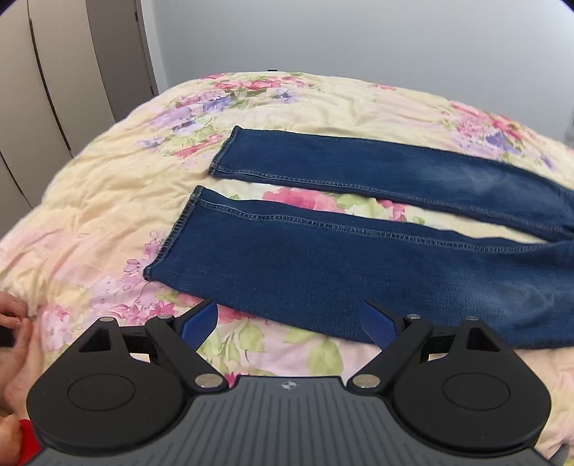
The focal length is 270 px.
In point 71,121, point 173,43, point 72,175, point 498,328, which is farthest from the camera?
point 173,43

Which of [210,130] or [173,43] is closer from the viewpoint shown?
[210,130]

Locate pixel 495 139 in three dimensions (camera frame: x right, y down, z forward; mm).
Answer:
(566, -268, 526)

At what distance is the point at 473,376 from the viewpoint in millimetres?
52

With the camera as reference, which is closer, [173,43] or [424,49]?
[424,49]

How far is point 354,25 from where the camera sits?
1.38 m

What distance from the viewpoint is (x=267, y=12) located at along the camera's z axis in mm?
1490

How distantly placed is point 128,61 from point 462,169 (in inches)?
102.91

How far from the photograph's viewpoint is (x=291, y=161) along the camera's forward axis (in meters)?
0.45

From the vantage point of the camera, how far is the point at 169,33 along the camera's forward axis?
1802mm

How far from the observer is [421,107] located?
2.100 ft

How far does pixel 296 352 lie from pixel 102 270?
0.937 feet

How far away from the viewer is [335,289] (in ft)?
0.92

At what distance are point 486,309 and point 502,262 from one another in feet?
0.30

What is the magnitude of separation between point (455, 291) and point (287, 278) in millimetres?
201

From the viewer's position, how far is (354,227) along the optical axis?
1.118 feet

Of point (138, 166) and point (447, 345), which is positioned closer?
point (447, 345)

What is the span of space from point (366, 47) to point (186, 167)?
1.77 metres

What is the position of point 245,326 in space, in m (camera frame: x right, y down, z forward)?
(-0.044, 0.091, 0.264)

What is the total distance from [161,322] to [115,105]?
253.8 centimetres

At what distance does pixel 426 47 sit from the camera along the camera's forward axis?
1287mm

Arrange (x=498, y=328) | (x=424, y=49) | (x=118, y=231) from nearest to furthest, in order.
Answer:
(x=498, y=328)
(x=118, y=231)
(x=424, y=49)

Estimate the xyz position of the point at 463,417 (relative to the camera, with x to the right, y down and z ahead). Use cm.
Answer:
(3.9, 4.0, 4.0)
